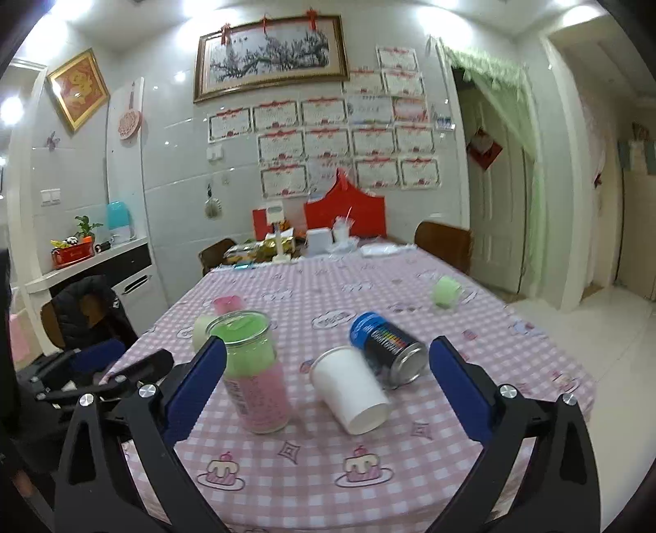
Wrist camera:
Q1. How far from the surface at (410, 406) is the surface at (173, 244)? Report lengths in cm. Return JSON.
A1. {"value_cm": 162.8}

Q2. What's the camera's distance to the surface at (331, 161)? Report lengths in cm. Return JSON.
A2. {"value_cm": 137.4}

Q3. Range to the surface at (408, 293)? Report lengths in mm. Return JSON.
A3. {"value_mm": 584}

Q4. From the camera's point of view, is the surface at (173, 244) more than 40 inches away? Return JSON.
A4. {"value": true}

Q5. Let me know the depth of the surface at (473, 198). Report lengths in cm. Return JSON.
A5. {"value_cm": 215.3}

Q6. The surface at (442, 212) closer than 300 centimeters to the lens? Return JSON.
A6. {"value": true}

